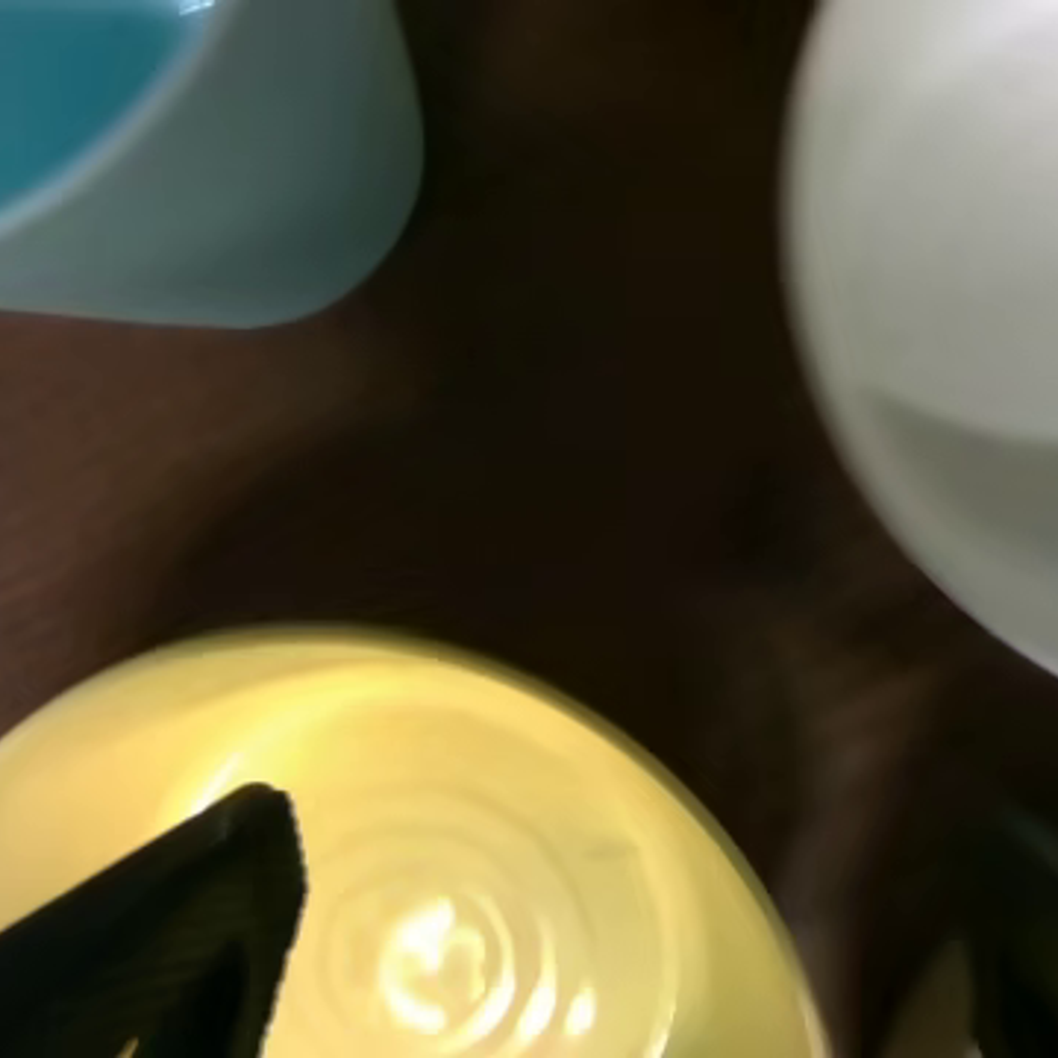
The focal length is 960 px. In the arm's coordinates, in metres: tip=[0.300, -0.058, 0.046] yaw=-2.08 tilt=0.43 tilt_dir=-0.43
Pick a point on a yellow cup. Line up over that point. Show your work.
Yellow cup: pixel (539, 921)
Going straight down, the gripper lands at: (631, 746)
Error right in the picture ≈ -0.015 m
Error up in the picture ≈ -0.030 m
Picture right, in the arm's axes = (cos(yaw), sin(yaw)) = (cos(-2.08), sin(-2.08)) = (-0.487, -0.873)
Picture up, in the arm's axes = (-sin(yaw), cos(yaw)) = (0.873, -0.487)
Move = error right × picture right + error up × picture up = -0.015 × (-0.487, -0.873) + (-0.030) × (0.873, -0.487) = (-0.019, 0.028) m
Goal = tip + move = (0.300, -0.058) + (-0.019, 0.028) = (0.281, -0.030) m
Length of the move = √((-0.019)² + 0.028²) = 0.034 m
Already lined up (within 0.02 m)? 0.034 ≥ 0.02, so no
